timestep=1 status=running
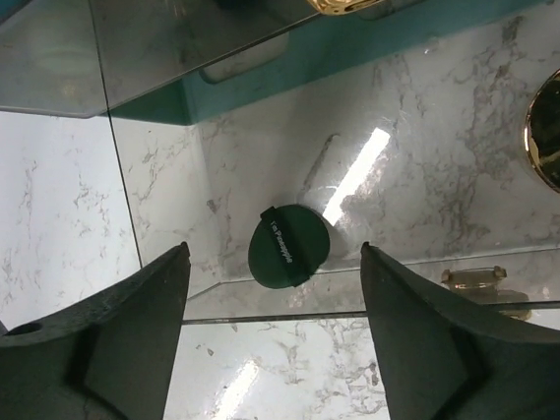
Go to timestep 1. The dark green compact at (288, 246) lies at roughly 22.0 cm from the camera.
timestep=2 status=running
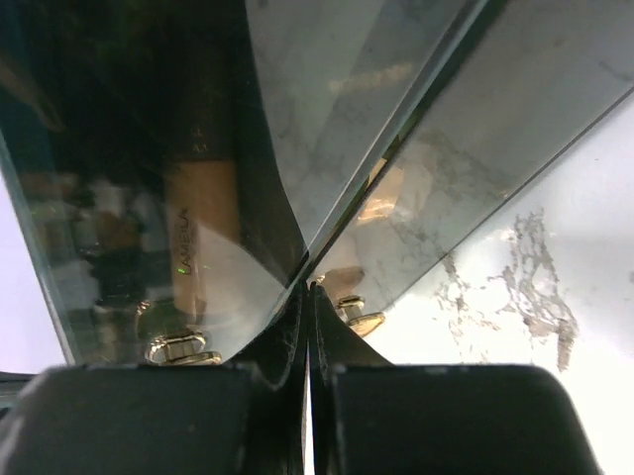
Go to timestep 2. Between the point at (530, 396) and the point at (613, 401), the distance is 13.6 cm.
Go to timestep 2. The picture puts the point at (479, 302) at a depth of 17.5 cm.
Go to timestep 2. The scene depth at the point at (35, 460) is 3.0 cm.
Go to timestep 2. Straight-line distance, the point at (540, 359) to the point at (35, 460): 16.9 cm.
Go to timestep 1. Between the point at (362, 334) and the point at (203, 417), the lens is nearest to the point at (362, 334).
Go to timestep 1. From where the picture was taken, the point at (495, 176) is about 19.1 cm away.
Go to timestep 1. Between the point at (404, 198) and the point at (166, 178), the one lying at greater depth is the point at (166, 178).
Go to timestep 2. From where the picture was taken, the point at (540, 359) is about 15.3 cm away.
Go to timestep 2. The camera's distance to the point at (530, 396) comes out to 3.3 cm.
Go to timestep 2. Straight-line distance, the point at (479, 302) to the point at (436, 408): 15.7 cm.
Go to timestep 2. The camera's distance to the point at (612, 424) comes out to 13.3 cm.
